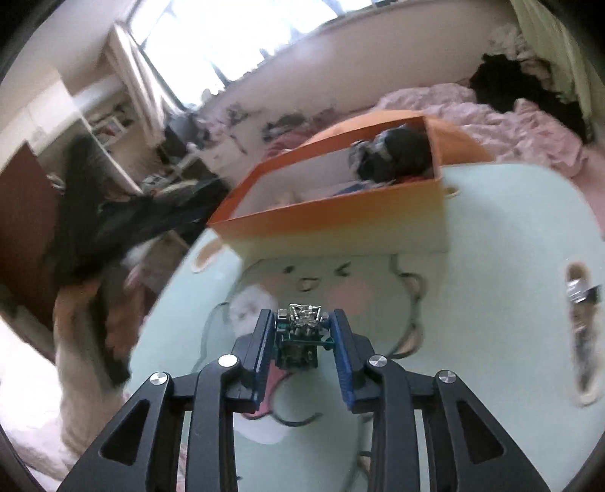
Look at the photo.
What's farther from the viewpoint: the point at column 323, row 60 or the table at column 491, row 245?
point at column 323, row 60
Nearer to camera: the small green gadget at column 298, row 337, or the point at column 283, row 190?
small green gadget at column 298, row 337
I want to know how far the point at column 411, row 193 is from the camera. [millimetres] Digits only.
135
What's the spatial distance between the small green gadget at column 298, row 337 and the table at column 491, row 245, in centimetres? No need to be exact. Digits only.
16
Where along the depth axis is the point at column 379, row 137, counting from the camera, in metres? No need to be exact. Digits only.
0.19
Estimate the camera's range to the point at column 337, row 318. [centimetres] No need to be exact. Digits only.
11
